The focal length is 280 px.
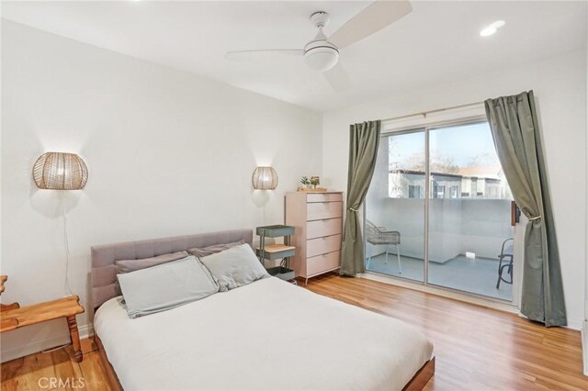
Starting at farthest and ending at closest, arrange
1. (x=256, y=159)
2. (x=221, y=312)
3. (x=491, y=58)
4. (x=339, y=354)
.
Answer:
(x=256, y=159) > (x=491, y=58) > (x=221, y=312) > (x=339, y=354)

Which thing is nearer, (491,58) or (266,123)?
(491,58)

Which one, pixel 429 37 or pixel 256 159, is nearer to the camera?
pixel 429 37

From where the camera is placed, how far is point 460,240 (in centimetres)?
355

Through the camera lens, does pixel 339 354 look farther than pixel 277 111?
No

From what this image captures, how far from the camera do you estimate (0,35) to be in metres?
2.16

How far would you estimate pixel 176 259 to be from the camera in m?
2.67

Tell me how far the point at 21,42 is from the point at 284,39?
208 centimetres

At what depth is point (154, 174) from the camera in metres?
2.93

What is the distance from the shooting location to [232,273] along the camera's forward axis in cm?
271

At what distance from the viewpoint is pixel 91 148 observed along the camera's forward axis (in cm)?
256

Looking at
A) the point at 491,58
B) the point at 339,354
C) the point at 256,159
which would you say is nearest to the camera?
the point at 339,354

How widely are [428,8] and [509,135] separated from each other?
67.9 inches

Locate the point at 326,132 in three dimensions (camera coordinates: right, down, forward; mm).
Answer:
(547, -1056, 4773)

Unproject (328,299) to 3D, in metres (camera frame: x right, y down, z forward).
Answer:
(0.29, 0.87, 2.36)

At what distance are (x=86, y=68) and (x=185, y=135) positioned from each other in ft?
3.30

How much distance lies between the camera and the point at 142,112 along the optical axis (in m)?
2.85

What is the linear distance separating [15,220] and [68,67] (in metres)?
1.34

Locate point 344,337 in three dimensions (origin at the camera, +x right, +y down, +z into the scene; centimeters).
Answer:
(31, 87, 174)

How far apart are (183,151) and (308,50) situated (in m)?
1.84

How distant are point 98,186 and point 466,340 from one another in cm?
355

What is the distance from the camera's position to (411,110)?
3.79m

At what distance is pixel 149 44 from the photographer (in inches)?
101
